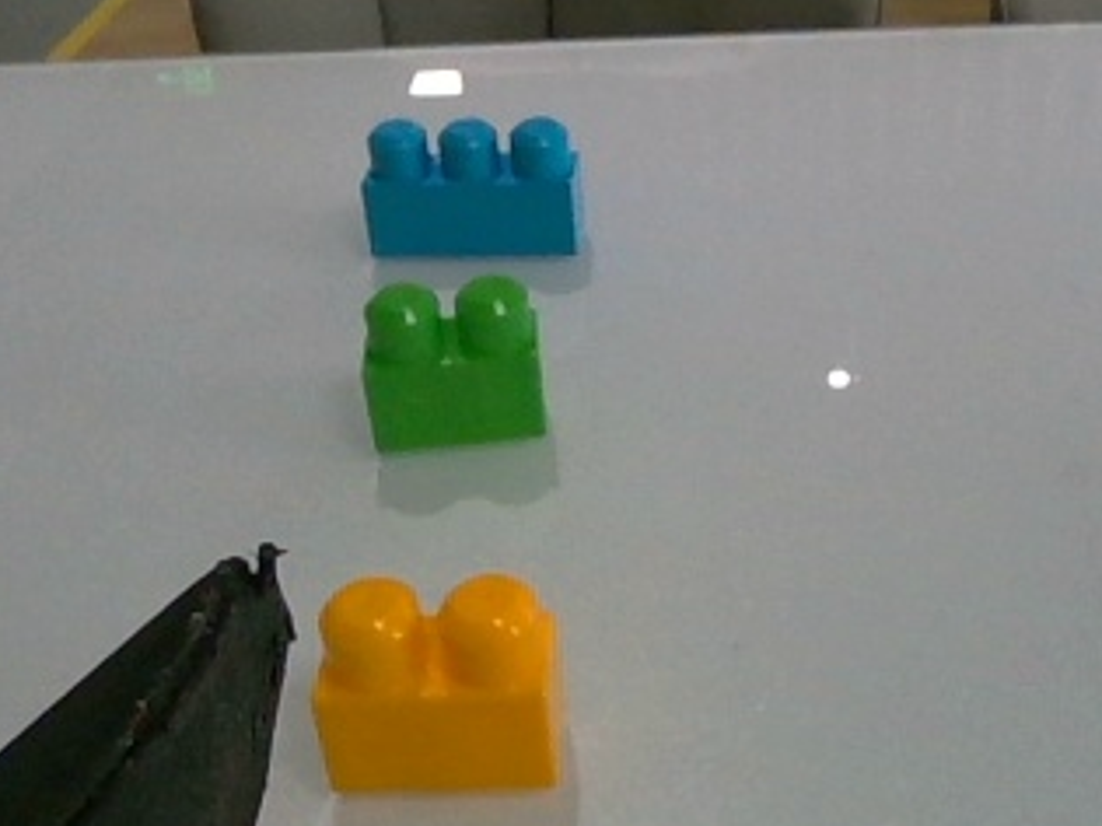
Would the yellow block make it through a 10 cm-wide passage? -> yes
